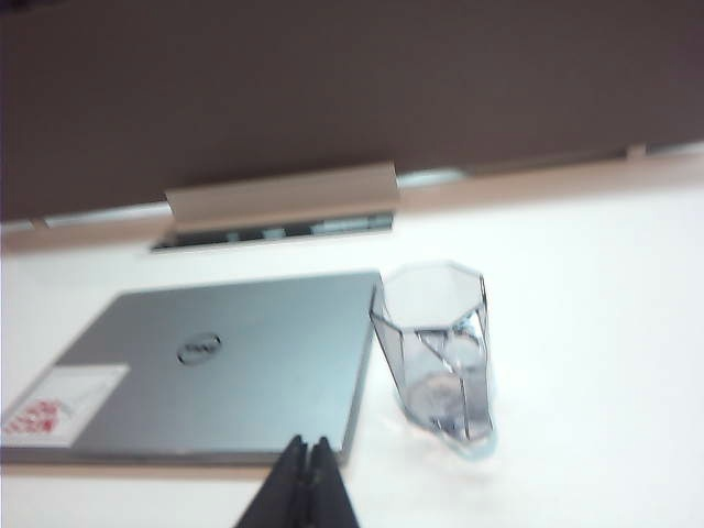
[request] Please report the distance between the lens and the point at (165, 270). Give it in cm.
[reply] 68.2cm
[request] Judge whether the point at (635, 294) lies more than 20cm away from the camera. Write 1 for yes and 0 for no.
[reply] 1
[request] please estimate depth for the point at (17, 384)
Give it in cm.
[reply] 52.4cm
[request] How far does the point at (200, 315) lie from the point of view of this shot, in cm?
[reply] 52.4cm
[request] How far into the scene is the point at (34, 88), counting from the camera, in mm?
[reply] 755mm
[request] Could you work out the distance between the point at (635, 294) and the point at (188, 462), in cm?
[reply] 39.8cm
